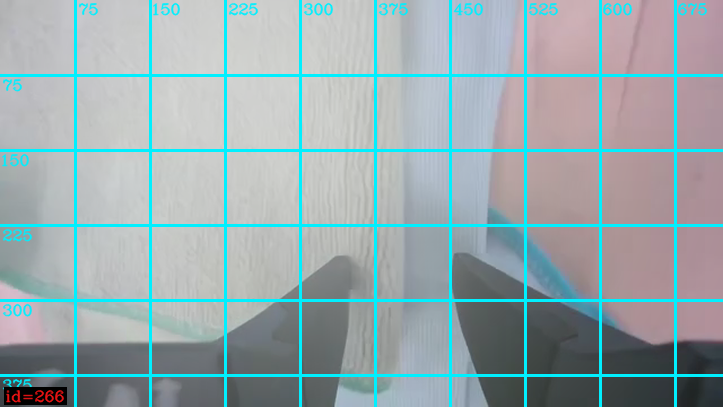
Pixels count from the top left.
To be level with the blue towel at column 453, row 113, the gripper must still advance 2.1 centimetres.
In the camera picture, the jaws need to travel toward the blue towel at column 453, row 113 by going up.
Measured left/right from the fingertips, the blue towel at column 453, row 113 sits 1.7 centimetres right.
